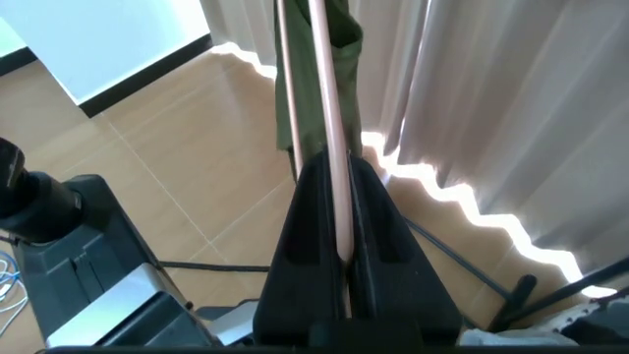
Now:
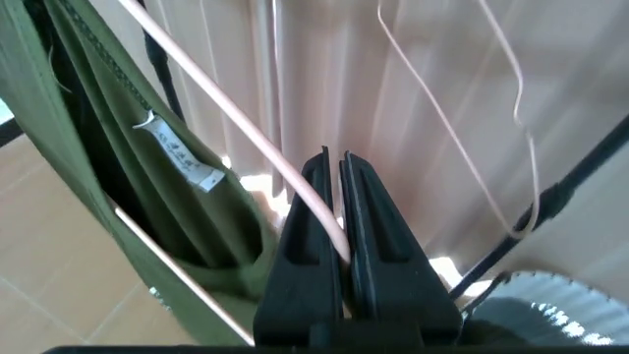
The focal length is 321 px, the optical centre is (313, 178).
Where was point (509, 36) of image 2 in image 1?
out of view
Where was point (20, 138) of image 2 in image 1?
[175, 70]
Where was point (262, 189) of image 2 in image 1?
[376, 143]
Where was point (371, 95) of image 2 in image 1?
[530, 51]
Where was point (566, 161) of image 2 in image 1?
out of view
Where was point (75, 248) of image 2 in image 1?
[208, 167]
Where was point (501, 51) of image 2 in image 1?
out of view
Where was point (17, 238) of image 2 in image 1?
[168, 151]
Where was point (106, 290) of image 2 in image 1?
[229, 206]
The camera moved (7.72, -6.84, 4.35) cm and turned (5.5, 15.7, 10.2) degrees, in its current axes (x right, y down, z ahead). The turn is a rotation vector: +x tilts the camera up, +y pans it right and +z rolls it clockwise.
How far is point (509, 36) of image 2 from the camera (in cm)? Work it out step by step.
Same point in image 1: out of view, so can't triangulate
Estimated depth ~ 56.6 cm
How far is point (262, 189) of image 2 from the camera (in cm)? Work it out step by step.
Same point in image 1: (376, 143)
Lens distortion: small
Without the rotation = (376, 143) rotated by (-5.5, -15.7, -10.2) degrees = (283, 172)
Disparity in x = 283 - 262 = 21 px
Pixels from centre = 283 - 313 = -30 px
Depth = (focal length * move right - pixels from centre * move ahead) / disparity = (321 * 7.72 - (-30) * 4.35) / 21 = (2478.12 - (-130.5)) / 21 = 2608.62 / 21 = 124.2 cm
